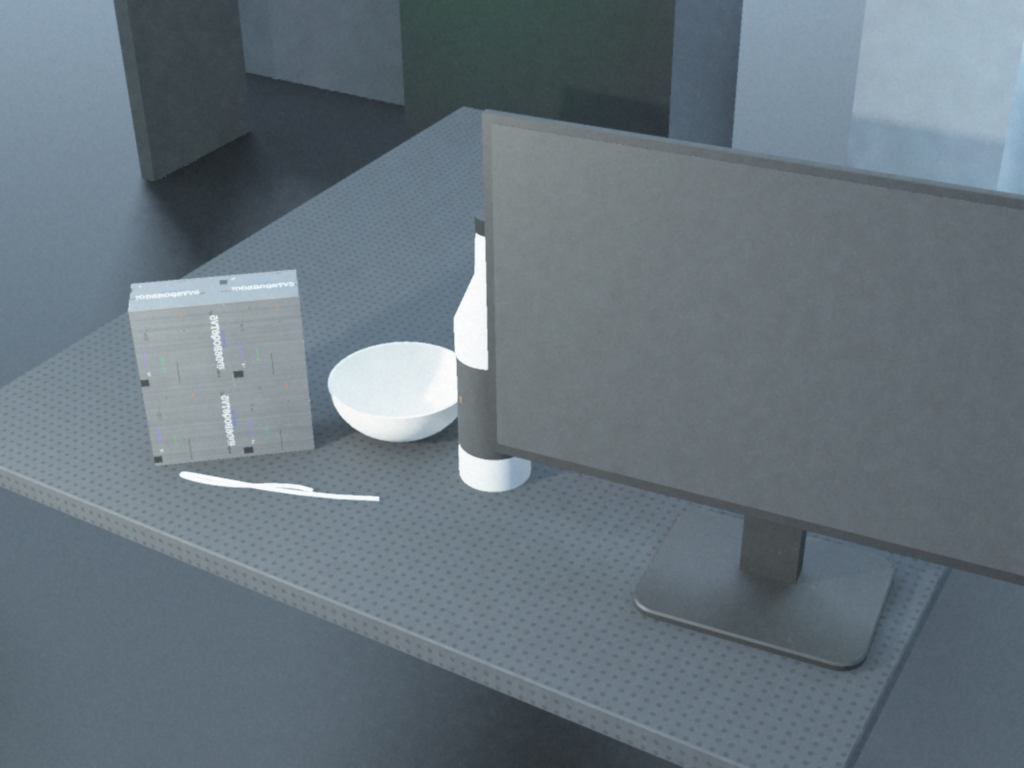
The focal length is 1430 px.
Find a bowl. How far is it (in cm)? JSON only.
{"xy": [396, 390], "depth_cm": 164.4}
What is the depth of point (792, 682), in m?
1.253
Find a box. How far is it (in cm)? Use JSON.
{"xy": [222, 366], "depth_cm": 148.9}
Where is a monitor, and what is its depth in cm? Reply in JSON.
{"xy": [761, 367], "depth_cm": 123.4}
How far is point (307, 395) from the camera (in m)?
1.526
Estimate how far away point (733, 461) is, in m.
1.296
